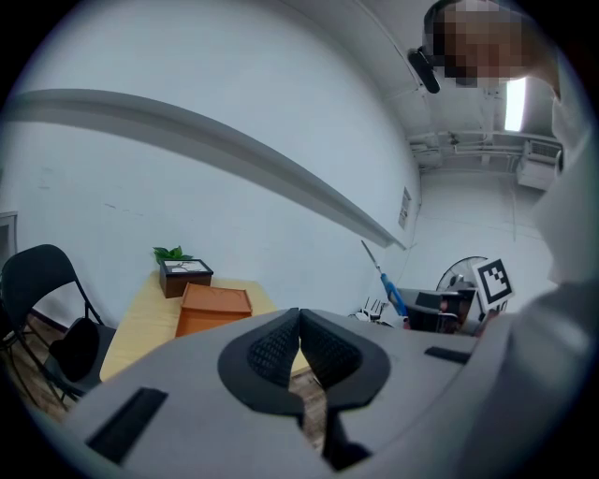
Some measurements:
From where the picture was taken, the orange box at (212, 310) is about 1.3 feet away.
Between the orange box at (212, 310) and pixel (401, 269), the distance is 9.6 feet.
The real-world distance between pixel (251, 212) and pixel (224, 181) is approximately 0.8 feet.
